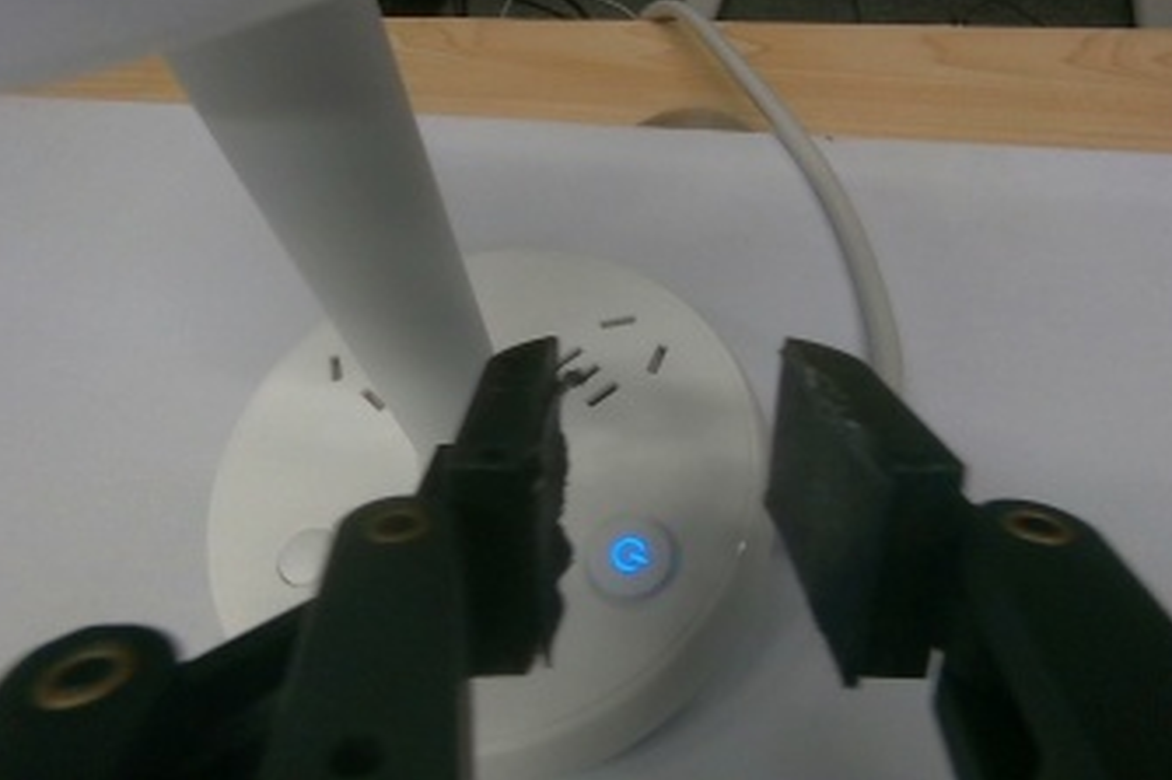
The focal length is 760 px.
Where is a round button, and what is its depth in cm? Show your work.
Position in the image: (634, 547)
Edges: (629, 519), (629, 596)
Apparent span = 596 - 519 = 77 px
True span ≈ 1.4 cm
Depth = focal length × true span / apparent span = 760 × 1.4 / 77 = 13.8 cm
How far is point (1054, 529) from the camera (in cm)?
6.9
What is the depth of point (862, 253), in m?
0.206
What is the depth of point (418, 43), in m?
0.343
